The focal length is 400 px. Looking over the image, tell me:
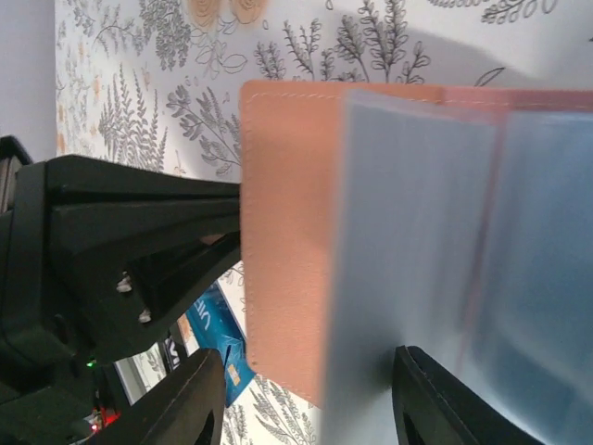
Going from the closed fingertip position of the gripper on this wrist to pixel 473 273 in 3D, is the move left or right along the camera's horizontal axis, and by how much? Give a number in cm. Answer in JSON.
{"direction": "right", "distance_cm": 3.9}

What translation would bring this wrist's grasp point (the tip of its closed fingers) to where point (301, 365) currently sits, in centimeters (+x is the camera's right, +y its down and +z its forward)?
(-0.2, 1.3, 3.7)

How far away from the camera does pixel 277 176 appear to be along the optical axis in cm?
12.0

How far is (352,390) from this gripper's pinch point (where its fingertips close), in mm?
11

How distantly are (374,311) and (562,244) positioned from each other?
43mm

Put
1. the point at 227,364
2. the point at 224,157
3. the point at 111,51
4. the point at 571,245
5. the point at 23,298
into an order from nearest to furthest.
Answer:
the point at 571,245 < the point at 23,298 < the point at 224,157 < the point at 227,364 < the point at 111,51

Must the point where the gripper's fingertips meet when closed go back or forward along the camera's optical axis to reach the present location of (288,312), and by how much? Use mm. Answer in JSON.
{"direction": "forward", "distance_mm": 37}

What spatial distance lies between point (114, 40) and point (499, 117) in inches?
12.24

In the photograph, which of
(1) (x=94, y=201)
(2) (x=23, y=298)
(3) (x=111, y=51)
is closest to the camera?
(2) (x=23, y=298)

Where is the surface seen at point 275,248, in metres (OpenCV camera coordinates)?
(-0.007, 0.009, 0.129)

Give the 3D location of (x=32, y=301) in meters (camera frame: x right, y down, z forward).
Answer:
(-0.068, 0.020, 0.103)

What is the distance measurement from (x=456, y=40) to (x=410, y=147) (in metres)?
0.036

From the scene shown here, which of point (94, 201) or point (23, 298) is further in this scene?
point (94, 201)

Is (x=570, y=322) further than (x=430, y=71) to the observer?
No

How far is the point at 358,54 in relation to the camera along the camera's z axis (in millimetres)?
128

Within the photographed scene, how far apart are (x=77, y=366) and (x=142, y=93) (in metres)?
0.204

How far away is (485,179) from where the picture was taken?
9.0cm

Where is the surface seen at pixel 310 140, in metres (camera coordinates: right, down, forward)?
(0.004, -0.022, 0.109)

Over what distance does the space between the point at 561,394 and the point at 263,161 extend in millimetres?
96

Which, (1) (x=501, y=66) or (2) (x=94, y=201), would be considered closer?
(1) (x=501, y=66)

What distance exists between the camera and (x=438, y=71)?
107 millimetres

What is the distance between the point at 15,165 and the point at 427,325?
155 millimetres

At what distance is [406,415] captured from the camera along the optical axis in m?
0.086

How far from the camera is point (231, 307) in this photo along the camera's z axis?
21.1 cm

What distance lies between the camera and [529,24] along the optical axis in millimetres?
89

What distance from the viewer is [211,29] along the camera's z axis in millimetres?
196

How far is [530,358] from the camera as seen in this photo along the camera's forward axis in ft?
0.291
